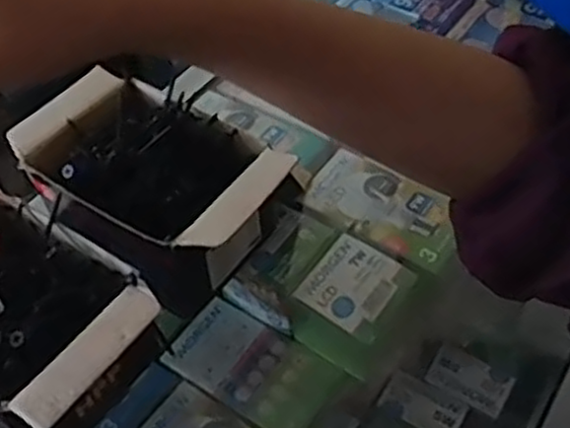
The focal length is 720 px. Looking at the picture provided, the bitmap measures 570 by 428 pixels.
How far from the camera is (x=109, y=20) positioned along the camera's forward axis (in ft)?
0.79

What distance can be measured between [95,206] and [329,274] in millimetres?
158

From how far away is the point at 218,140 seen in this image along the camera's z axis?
44.9 cm

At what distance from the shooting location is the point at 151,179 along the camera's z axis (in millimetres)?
424

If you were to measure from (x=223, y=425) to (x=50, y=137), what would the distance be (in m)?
0.21

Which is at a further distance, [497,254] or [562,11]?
[562,11]

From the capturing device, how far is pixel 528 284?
29.7cm

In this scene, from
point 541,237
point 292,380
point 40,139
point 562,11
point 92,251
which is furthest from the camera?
point 562,11

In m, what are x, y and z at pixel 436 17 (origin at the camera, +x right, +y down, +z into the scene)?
(0.162, -0.210, 0.754)

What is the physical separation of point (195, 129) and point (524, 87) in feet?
0.73

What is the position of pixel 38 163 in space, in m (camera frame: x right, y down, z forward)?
(-0.148, -0.031, 0.444)

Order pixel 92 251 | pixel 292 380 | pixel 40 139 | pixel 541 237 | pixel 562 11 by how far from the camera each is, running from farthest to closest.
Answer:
pixel 562 11 → pixel 292 380 → pixel 40 139 → pixel 92 251 → pixel 541 237

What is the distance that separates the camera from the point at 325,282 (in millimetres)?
478

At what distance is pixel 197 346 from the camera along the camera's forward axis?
0.52m

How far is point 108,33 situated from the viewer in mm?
242

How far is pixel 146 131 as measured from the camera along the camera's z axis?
43.3 cm

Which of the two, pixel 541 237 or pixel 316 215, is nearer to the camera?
pixel 541 237

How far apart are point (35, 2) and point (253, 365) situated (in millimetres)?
329

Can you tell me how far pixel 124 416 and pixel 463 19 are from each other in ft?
1.75

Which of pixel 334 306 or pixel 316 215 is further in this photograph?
pixel 316 215

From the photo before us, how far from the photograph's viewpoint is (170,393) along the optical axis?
50.0 cm

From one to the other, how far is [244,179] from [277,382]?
16.0 cm

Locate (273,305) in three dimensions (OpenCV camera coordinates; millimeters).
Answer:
(-7, 61, 496)
